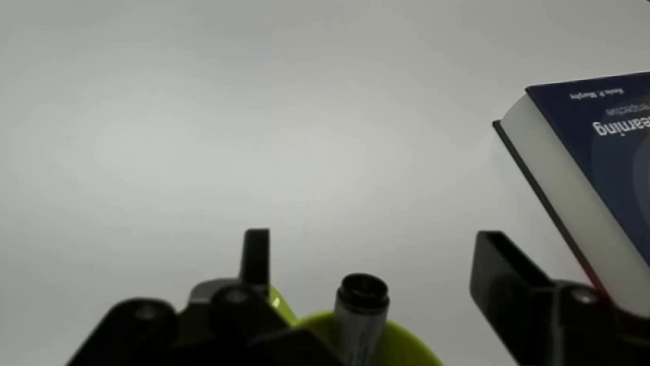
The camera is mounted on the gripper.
closer to camera (the spot at (436, 163) vs the spot at (535, 74)) - the spot at (436, 163)
sensor-to-spot at (188, 85) distance - 14.8 inches
the spot at (336, 63) camera distance - 17.2 inches
